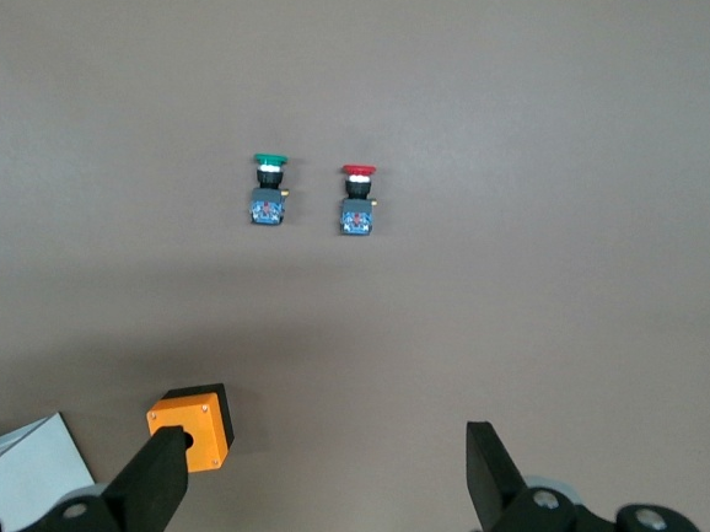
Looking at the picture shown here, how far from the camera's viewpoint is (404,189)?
55.7 centimetres

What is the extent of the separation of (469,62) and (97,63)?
1.395ft

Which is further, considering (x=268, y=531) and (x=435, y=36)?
(x=268, y=531)

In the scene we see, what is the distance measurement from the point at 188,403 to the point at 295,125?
0.341m

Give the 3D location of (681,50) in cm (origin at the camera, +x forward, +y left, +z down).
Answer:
(53.0, -37.1, -24.5)

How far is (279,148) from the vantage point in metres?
0.551

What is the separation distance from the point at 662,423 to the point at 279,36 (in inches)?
26.18

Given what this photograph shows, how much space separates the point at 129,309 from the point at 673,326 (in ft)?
2.193

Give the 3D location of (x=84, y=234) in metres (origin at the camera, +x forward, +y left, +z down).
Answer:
(0.567, 0.325, -0.038)

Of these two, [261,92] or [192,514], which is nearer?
[261,92]

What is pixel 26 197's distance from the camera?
1.841 ft

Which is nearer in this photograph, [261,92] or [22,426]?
[261,92]

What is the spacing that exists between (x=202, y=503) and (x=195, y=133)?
18.41 inches

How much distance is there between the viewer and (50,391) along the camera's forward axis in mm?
597

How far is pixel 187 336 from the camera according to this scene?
58.5cm

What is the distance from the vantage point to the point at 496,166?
55.2cm

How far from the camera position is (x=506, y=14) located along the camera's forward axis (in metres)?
0.525

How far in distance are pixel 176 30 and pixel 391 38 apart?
0.799ft

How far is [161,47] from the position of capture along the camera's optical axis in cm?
53.4

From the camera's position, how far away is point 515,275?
1.875 ft

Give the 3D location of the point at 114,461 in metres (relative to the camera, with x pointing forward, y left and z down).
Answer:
(0.610, 0.308, 0.251)
